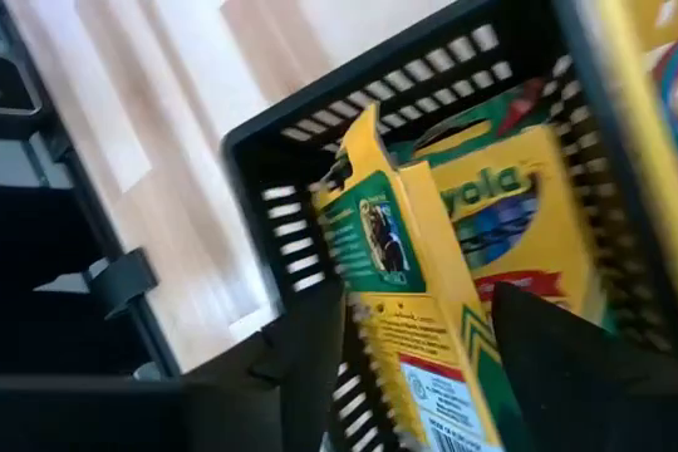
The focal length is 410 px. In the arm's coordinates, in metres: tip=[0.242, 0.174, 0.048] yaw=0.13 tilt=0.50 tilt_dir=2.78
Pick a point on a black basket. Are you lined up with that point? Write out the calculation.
Black basket: at (428, 77)
Where the gripper would land: (470, 257)
Gap right in the image ≈ -0.006 m
Gap up in the image ≈ 0.061 m
Image right, in the arm's axes = (cos(yaw), sin(yaw)) = (cos(0.13), sin(0.13)) = (0.992, 0.130)
Image up, in the arm's axes = (-sin(yaw), cos(yaw)) = (-0.130, 0.992)
Move = gap right * image right + gap up * image up = -0.006 * (0.992, 0.130) + 0.061 * (-0.130, 0.992) = (-0.014, 0.060) m
Goal = tip + move = (0.242, 0.174) + (-0.014, 0.060) = (0.228, 0.234) m
Length of the move = sqrt((-0.014)^2 + 0.060^2) = 0.062 m
Lined up (within 0.02 m)? 0.062 >= 0.02, so no
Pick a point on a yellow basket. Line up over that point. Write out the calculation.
Yellow basket: at (644, 24)
Where the gripper would land: (470, 257)
Gap right in the image ≈ 0.053 m
Gap up in the image ≈ 0.078 m
Image right, in the arm's axes = (cos(yaw), sin(yaw)) = (cos(0.13), sin(0.13)) = (0.992, 0.130)
Image up, in the arm's axes = (-sin(yaw), cos(yaw)) = (-0.130, 0.992)
Move = gap right * image right + gap up * image up = 0.053 * (0.992, 0.130) + 0.078 * (-0.130, 0.992) = (0.042, 0.084) m
Goal = tip + move = (0.242, 0.174) + (0.042, 0.084) = (0.284, 0.258) m
Length of the move = sqrt(0.042^2 + 0.084^2) = 0.094 m
Lined up already (within 0.02 m)? 0.094 >= 0.02, so no
